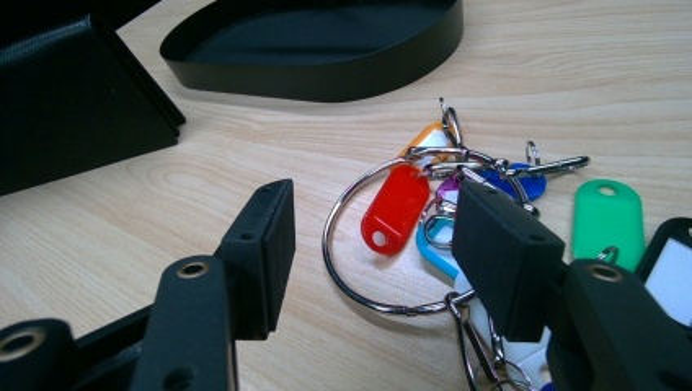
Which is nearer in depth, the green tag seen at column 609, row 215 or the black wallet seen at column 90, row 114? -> The green tag
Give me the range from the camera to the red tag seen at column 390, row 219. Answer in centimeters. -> About 15.5 centimeters
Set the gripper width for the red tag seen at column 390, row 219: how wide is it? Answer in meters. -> About 0.021 meters
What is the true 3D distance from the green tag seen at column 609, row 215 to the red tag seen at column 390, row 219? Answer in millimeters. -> About 84 millimeters
